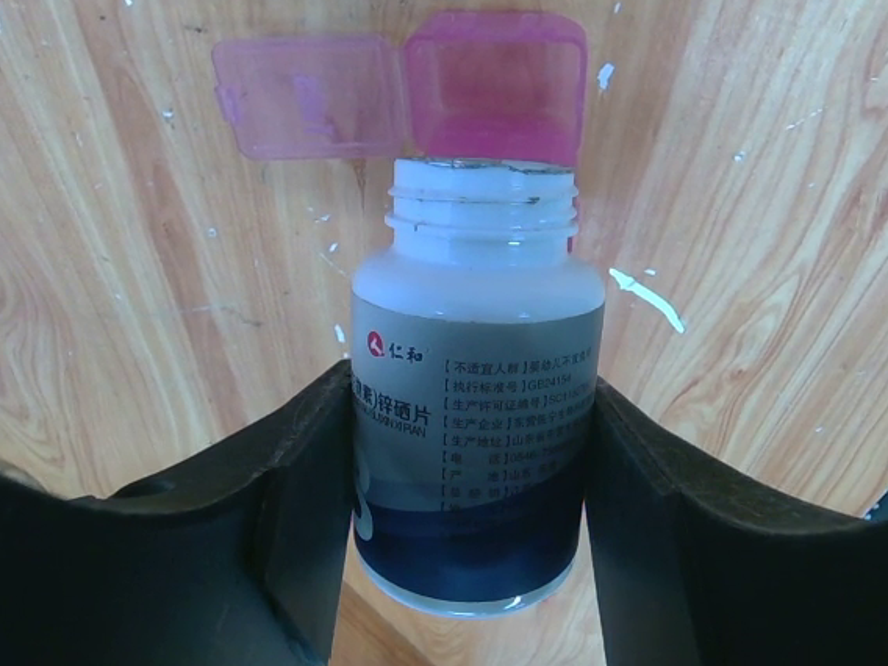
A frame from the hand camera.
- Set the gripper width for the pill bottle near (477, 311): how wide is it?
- Close to 1.8 in.
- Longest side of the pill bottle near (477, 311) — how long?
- I make the pill bottle near (477, 311) about 3.3 in.
